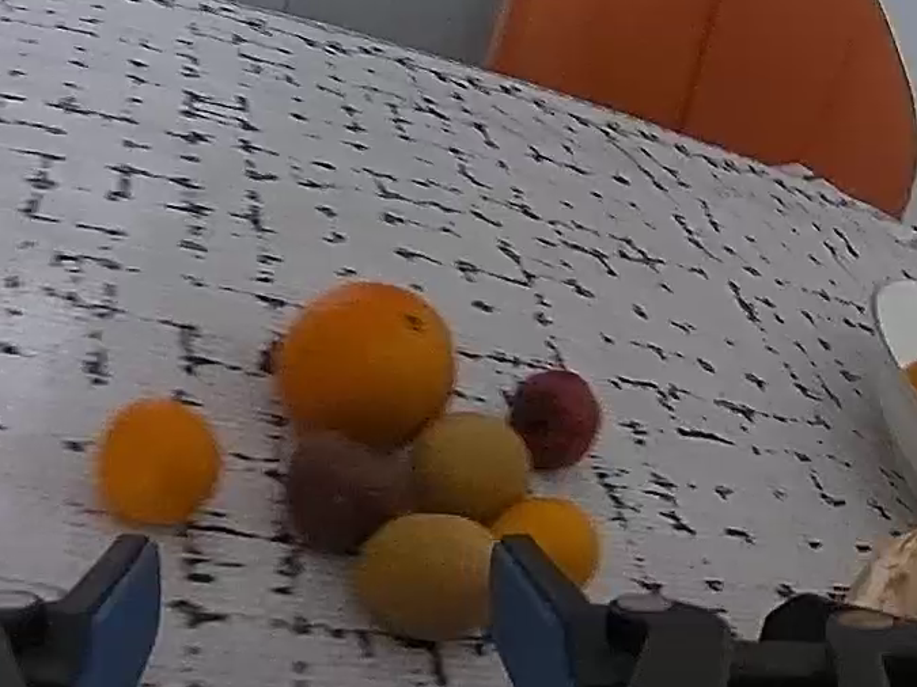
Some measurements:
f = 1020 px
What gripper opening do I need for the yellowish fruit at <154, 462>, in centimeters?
Something like 2.5 centimeters.

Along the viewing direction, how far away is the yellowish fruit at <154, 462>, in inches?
7.5 inches, roughly.

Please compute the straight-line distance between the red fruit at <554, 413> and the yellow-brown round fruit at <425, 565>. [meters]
~0.076 meters

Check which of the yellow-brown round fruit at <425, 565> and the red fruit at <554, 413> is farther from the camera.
The red fruit is further away.

